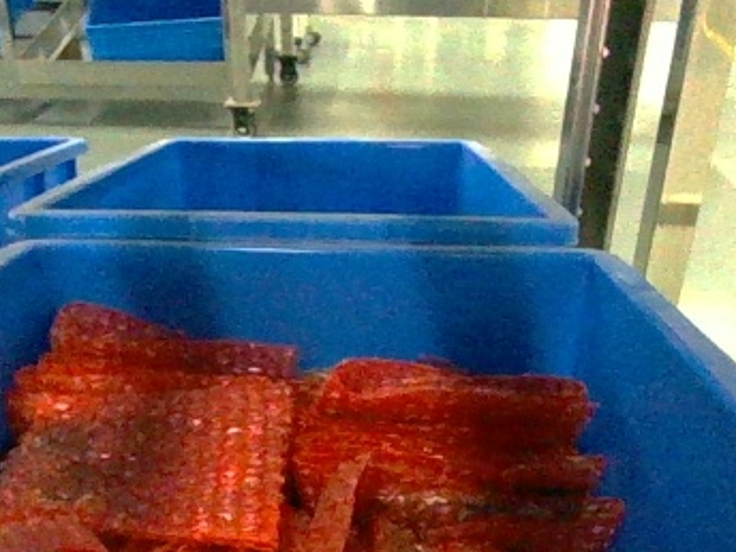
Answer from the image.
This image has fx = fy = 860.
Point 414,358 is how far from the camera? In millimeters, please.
518
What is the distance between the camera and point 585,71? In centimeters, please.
78.6
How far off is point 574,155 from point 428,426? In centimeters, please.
45.6
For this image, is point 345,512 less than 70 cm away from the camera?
yes
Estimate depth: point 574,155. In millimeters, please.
809
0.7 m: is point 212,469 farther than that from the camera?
no
